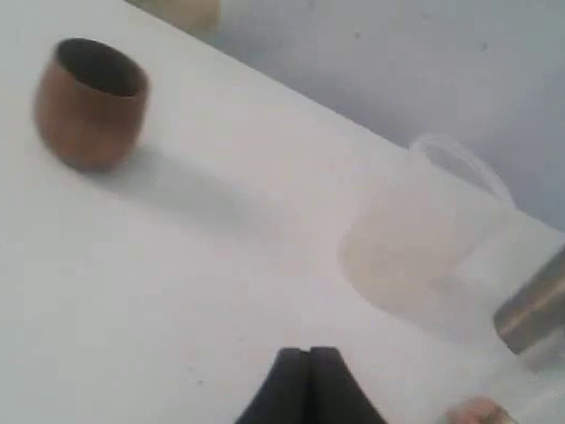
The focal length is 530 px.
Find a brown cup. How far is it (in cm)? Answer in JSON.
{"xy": [90, 103], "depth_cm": 36.0}
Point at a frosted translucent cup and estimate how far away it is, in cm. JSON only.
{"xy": [409, 243], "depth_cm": 44.5}
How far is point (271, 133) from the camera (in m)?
0.596
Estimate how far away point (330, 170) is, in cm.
60.8
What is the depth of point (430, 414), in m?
0.425
